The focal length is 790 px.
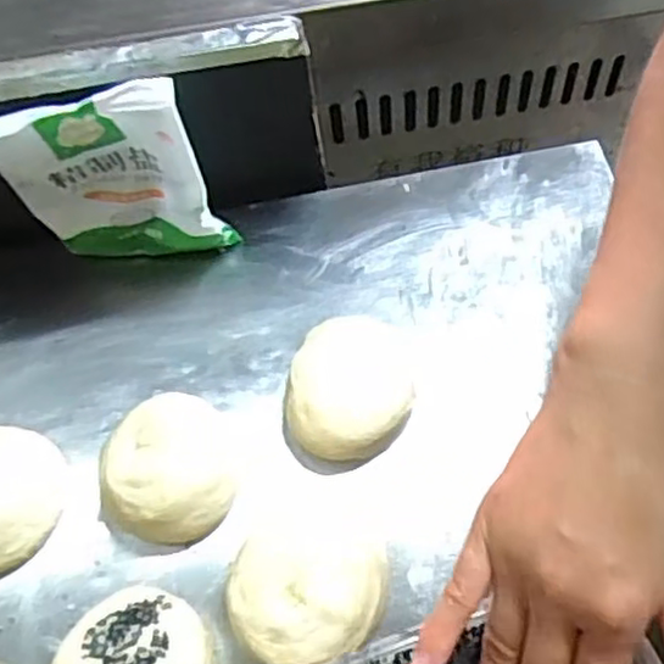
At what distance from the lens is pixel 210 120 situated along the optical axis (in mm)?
478

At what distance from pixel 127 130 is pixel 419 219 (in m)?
0.20

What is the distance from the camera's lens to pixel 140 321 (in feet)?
1.74

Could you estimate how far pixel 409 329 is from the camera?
0.50 metres

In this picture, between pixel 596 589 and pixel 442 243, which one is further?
pixel 442 243

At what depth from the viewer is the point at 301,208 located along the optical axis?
1.823 feet

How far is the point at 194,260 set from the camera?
552 mm

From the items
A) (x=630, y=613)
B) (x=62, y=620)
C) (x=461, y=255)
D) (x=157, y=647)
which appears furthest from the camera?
(x=461, y=255)

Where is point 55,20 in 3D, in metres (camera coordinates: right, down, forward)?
(-0.189, -0.215, 0.555)

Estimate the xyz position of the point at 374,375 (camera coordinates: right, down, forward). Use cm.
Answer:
(2.6, 2.6, 47.9)

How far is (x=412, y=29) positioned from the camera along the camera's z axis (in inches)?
21.96

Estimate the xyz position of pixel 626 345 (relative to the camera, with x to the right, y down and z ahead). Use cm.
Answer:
(11.4, 0.5, 29.5)

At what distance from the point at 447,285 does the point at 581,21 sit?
9.53 inches

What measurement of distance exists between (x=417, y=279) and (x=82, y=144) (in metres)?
0.22

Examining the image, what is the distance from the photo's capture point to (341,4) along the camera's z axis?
533mm

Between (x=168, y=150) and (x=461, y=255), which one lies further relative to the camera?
(x=461, y=255)

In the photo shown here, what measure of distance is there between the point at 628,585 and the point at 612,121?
1.731 feet

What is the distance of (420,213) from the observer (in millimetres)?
546

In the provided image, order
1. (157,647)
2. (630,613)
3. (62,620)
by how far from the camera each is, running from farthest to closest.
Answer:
(62,620)
(157,647)
(630,613)

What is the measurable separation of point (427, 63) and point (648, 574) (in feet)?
1.43

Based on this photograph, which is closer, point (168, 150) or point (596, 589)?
point (596, 589)

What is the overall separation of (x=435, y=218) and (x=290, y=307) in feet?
0.39

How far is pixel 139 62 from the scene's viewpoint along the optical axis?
0.43 metres
